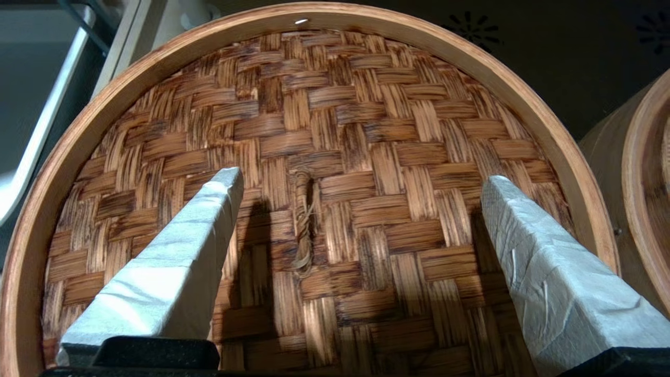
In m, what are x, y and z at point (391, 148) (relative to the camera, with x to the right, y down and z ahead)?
(0.026, -0.024, 0.167)

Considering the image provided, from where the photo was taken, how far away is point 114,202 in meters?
0.173

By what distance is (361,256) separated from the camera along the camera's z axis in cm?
14.9

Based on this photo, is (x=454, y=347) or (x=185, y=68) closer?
(x=454, y=347)

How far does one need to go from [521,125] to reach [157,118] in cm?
19.4

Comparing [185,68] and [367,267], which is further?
[185,68]

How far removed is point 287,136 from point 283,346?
0.098 m

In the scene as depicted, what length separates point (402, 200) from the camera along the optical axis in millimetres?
157

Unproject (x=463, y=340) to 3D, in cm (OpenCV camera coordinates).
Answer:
(5.0, 5.6, 13.6)

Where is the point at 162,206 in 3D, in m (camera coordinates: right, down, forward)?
(-0.086, 0.004, 0.168)

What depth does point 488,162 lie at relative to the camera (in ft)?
0.532

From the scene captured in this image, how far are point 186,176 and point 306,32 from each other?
0.366 feet

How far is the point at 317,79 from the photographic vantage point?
186 millimetres

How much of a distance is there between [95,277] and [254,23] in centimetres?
16.2

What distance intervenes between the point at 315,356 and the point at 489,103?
0.148m

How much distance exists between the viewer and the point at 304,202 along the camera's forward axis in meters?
0.160

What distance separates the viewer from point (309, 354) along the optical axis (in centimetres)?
13.8

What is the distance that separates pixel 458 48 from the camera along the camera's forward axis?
0.180m

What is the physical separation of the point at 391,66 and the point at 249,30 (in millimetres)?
89

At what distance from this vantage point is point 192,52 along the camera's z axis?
0.659ft
